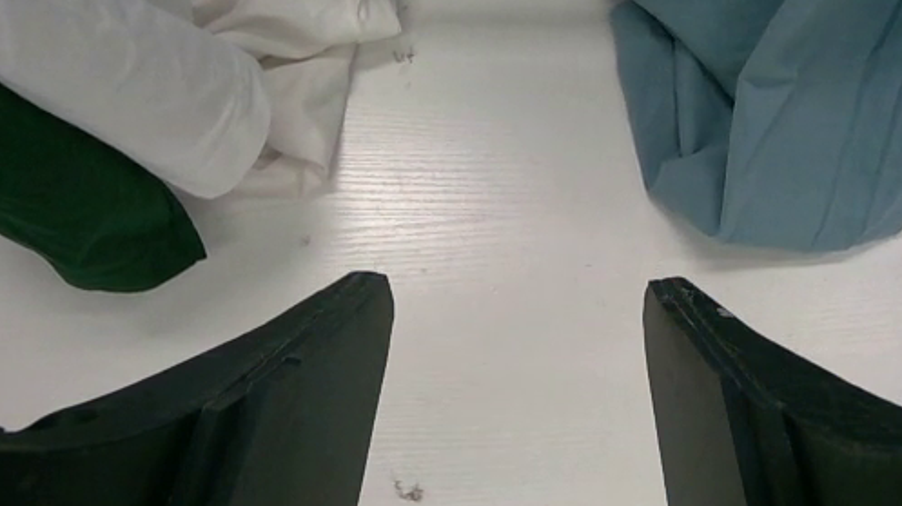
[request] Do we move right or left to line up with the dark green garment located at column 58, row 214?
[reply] left
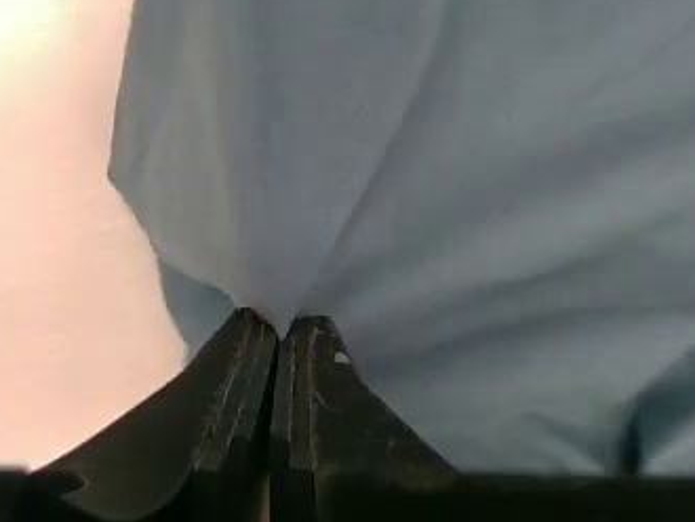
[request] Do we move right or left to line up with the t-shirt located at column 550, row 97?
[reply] right
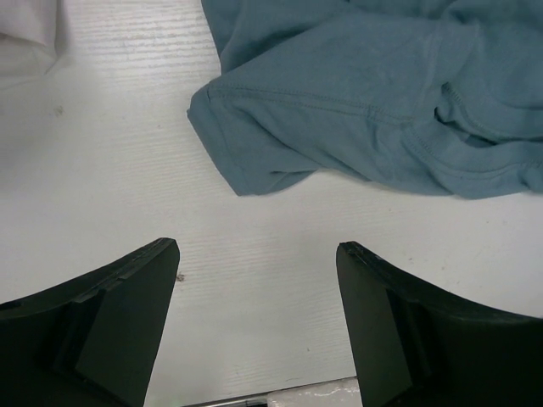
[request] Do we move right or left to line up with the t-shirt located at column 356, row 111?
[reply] right
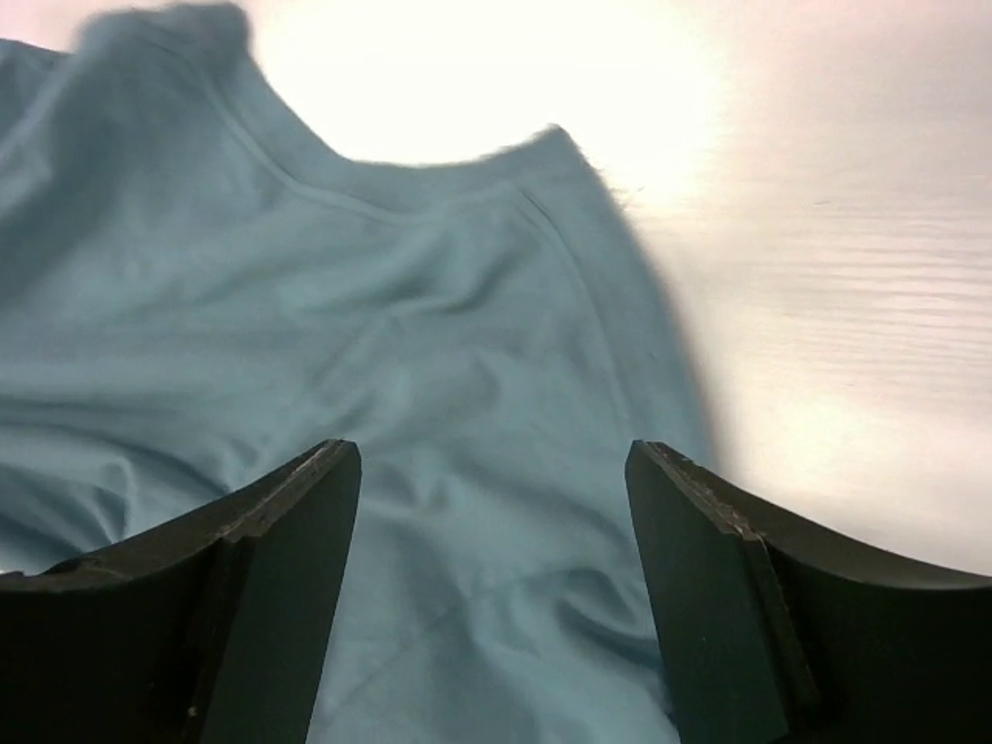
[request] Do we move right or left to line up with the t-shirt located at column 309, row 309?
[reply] left
